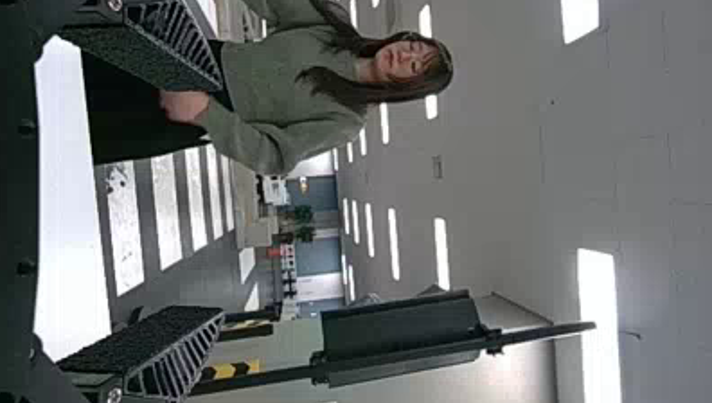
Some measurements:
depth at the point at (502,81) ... 2939 millimetres
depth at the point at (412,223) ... 5666 millimetres
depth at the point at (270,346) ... 2705 millimetres
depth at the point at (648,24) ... 1659 millimetres
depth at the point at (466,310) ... 1803 millimetres
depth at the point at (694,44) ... 1473 millimetres
